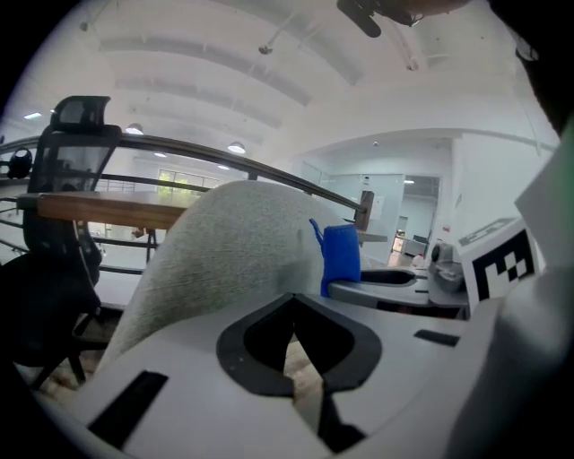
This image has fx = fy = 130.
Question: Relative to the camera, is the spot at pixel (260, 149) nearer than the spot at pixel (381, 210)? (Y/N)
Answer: N

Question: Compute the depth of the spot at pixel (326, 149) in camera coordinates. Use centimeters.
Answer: around 250 cm

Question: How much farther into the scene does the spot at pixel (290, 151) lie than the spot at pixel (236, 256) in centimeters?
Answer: around 312 cm

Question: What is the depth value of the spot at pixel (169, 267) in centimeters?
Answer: around 8 cm

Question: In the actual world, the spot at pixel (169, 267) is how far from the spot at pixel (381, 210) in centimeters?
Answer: around 398 cm

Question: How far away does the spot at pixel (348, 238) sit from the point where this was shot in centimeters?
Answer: around 13 cm

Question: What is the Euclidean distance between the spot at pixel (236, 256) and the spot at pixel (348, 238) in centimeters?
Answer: around 12 cm

